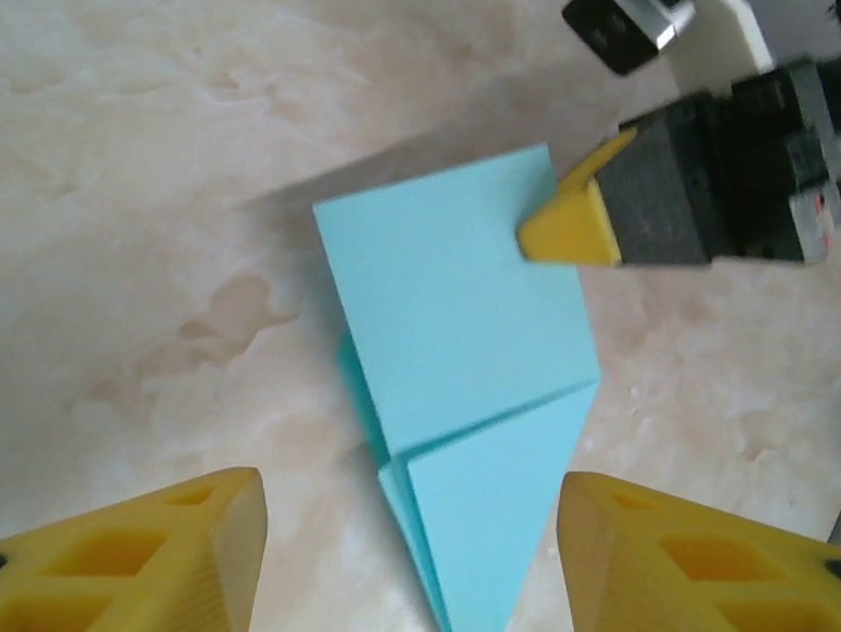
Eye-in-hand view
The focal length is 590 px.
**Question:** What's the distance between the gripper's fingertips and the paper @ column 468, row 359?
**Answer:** 136 millimeters

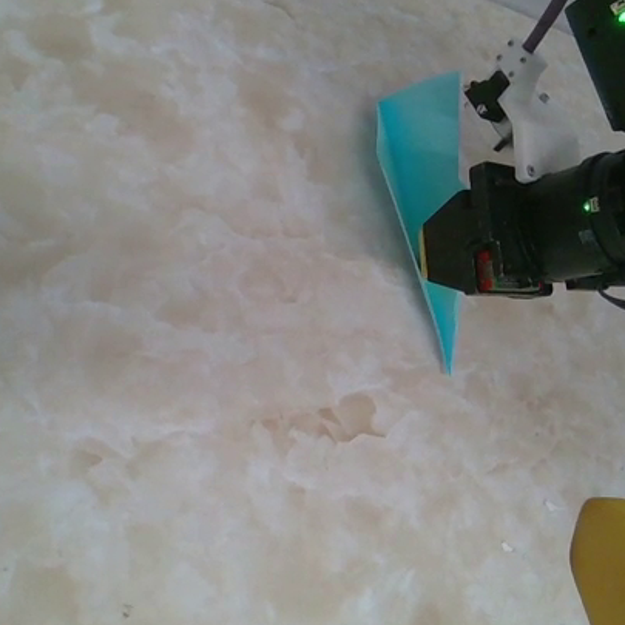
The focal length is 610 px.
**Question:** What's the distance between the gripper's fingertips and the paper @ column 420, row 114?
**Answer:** 363 millimeters

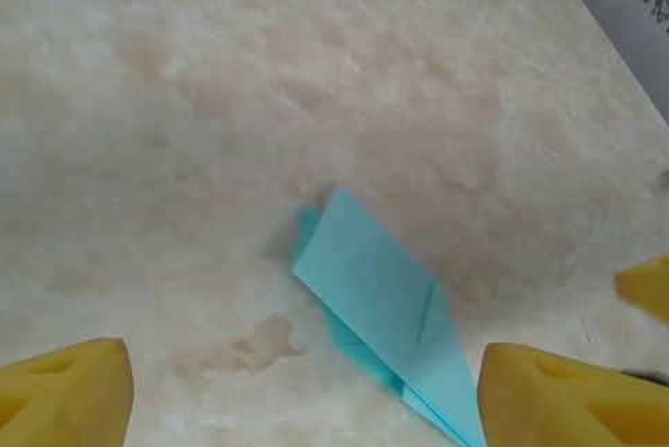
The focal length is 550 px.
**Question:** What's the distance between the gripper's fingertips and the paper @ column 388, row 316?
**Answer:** 263 millimeters

